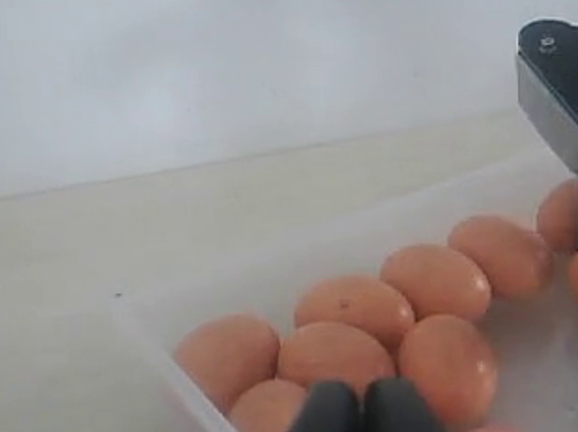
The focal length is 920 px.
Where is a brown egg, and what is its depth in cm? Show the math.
Pixel: (438, 279)
Endpoints: (382, 279), (488, 283)
Size in pixels = √((488 - 382)² + (283 - 279)²) = 106 px
Physical size ≈ 4.6 cm
Depth = focal length · physical size / size in pixels = 920 · 4.6 / 106 = 39.9 cm
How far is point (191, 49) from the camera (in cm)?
58.8
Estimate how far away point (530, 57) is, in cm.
33.1
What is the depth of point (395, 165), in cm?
62.0
